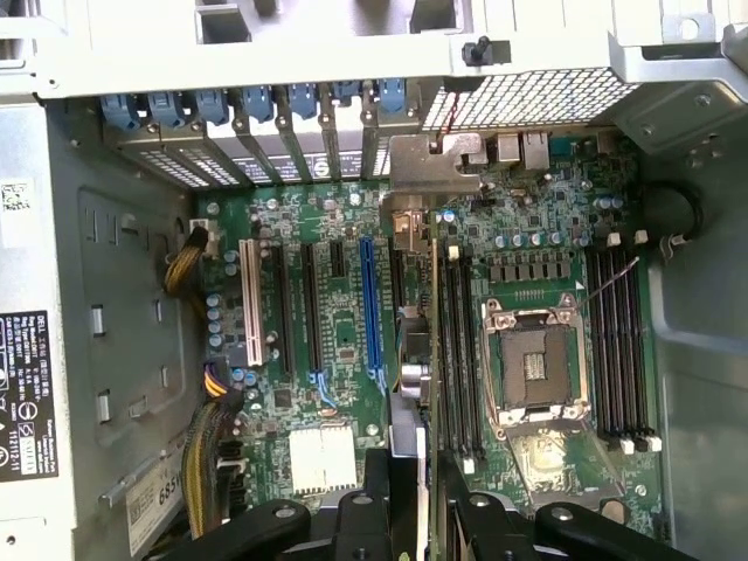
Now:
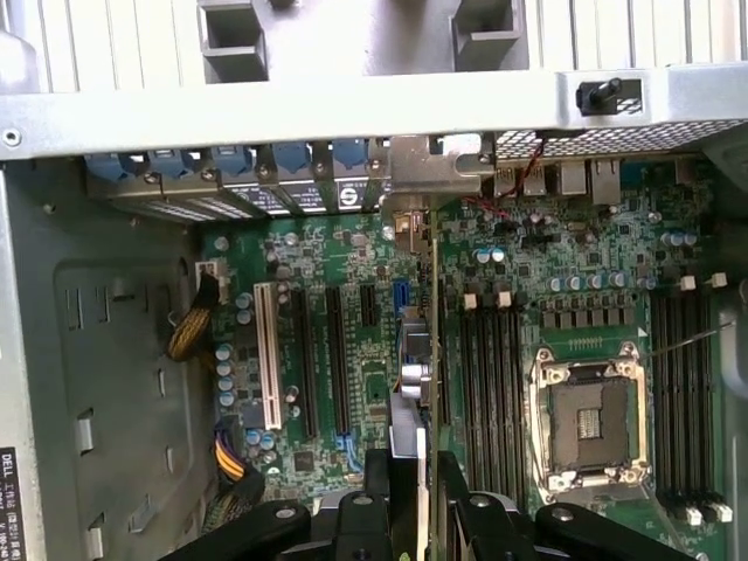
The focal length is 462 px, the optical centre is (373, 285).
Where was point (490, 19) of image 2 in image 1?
[439, 20]
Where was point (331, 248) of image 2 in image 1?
[306, 212]
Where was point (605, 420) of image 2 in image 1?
[549, 363]
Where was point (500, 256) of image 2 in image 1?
[451, 217]
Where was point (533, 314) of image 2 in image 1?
[482, 269]
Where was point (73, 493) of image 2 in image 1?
[87, 362]
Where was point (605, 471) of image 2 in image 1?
[550, 409]
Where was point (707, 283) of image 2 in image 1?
[632, 240]
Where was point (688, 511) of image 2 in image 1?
[623, 441]
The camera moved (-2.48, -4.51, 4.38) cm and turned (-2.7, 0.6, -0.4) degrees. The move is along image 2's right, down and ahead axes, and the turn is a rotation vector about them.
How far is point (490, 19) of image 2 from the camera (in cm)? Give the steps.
Match in image 1: (439, 20)
Lens distortion: small
Without the rotation = (439, 20) rotated by (2.7, -0.6, 0.4) degrees = (438, -9)
Shift in x = 438 - 490 = -52 px
Pixels from centre = 438 - 373 = 65 px
Depth = (focal length * move right - pixels from centre * move ahead) / shift = (462 * (-2.48) - 65 * 4.38) / (-52) = (-1145.76 - 284.7) / (-52) = -1430.46 / (-52) = 27.5 cm
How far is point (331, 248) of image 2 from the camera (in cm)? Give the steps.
Match in image 1: (306, 212)
Lens distortion: small
Without the rotation = (306, 212) rotated by (2.7, -0.6, 0.4) degrees = (301, 189)
Shift in y = 189 - 248 = -59 px
Pixels from centre = 189 - 285 = -96 px
Depth = (focal length * move down - pixels from centre * move ahead) / shift = (462 * (-4.51) - (-96) * 4.38) / (-59) = (-2083.62 - (-420.48)) / (-59) = -1663.14 / (-59) = 28.2 cm
